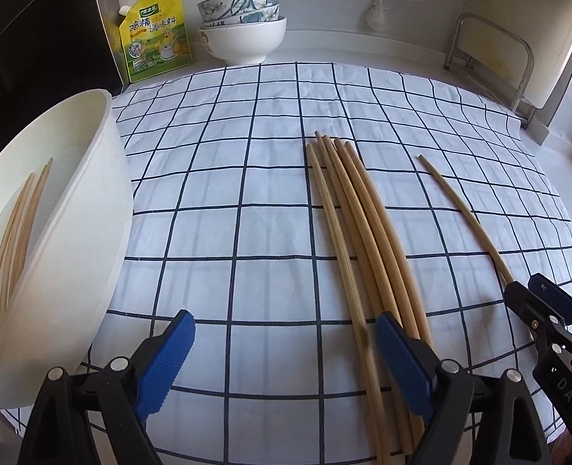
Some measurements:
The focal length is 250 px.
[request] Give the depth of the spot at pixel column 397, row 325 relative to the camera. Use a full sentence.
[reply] From where the picture was taken, the spot at pixel column 397, row 325 is about 97mm away.
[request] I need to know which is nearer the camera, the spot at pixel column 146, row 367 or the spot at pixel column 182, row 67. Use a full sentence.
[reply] Looking at the spot at pixel column 146, row 367 and the spot at pixel column 182, row 67, the camera sits closer to the spot at pixel column 146, row 367.
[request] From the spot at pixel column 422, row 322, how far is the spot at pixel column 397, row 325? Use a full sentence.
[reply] The 3D distance between the spot at pixel column 422, row 322 and the spot at pixel column 397, row 325 comes to 32mm.
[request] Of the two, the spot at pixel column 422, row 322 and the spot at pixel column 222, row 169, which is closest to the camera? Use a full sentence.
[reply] The nearer to the camera, of the spot at pixel column 422, row 322 and the spot at pixel column 222, row 169, is the spot at pixel column 422, row 322.
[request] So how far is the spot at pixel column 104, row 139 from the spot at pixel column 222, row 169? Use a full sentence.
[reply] The actual distance between the spot at pixel column 104, row 139 and the spot at pixel column 222, row 169 is close to 98mm.
